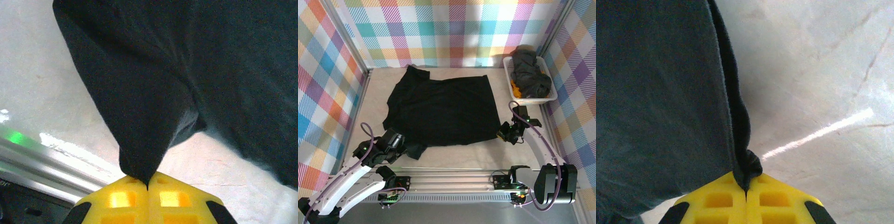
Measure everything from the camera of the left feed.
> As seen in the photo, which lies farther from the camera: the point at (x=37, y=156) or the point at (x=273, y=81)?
point at (x=273, y=81)
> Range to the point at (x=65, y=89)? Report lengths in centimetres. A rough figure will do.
18
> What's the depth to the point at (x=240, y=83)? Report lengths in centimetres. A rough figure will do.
24
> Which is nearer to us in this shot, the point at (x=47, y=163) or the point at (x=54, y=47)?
point at (x=54, y=47)
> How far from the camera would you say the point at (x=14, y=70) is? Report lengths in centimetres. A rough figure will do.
16
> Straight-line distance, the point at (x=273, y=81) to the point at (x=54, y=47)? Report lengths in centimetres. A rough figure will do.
29
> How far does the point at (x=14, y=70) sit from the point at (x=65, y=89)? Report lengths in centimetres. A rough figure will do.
5
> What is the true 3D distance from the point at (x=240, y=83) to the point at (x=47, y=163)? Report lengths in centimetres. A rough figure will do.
26
